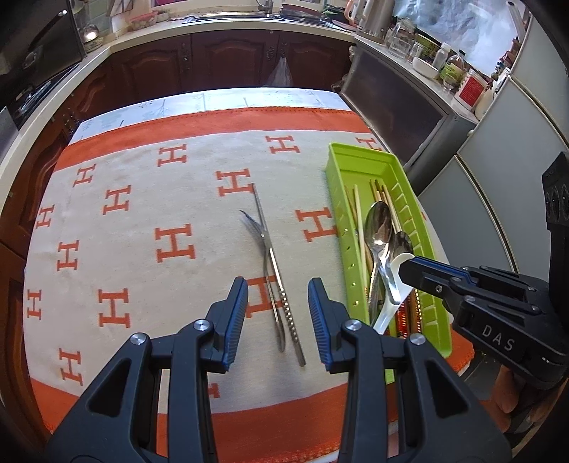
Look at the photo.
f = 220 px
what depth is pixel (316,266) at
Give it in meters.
0.243 m

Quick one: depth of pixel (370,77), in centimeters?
72.9 cm

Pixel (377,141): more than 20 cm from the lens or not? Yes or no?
Yes

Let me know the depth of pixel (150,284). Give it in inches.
8.0 in

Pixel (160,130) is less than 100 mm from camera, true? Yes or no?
No

